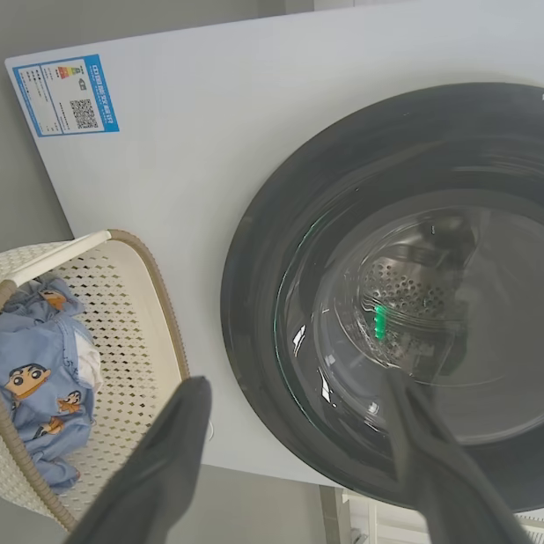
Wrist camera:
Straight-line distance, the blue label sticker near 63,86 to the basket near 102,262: 0.169 m.
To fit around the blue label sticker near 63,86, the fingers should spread 0.063 m.
